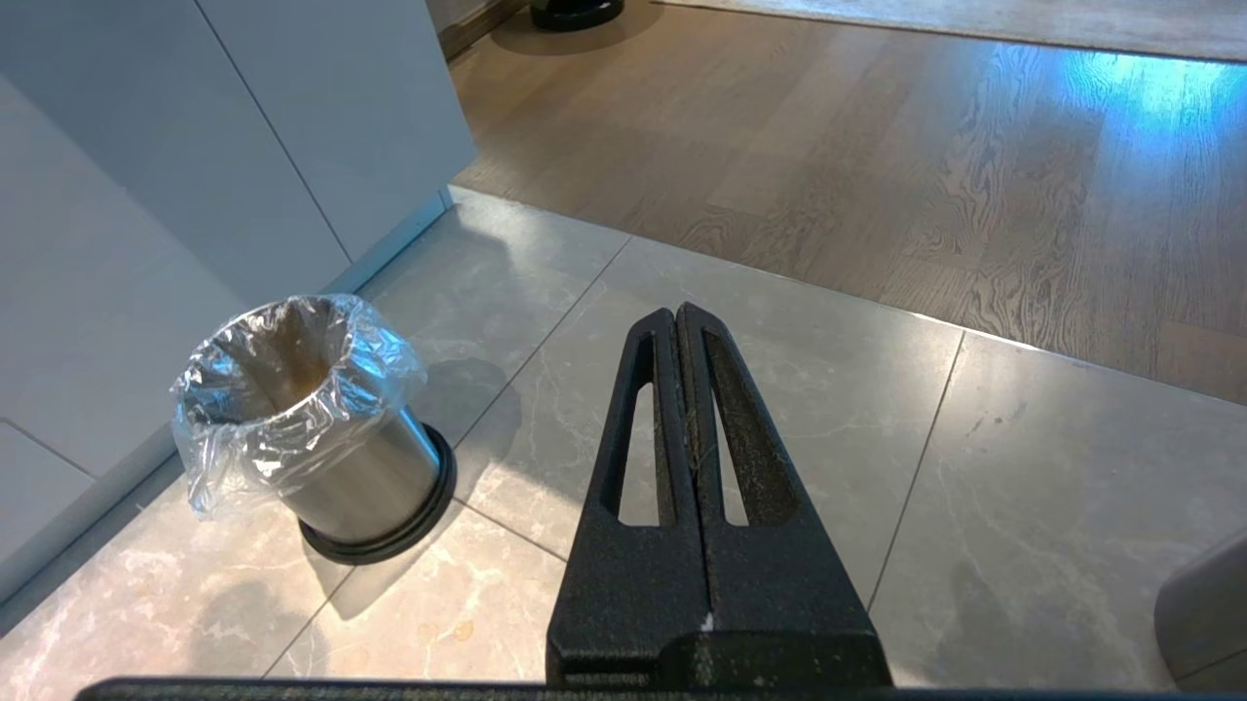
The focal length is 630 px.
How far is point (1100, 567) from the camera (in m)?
0.694
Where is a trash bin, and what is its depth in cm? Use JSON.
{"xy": [313, 429], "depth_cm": 62.3}
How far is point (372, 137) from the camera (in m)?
1.015
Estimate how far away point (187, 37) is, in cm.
75.9
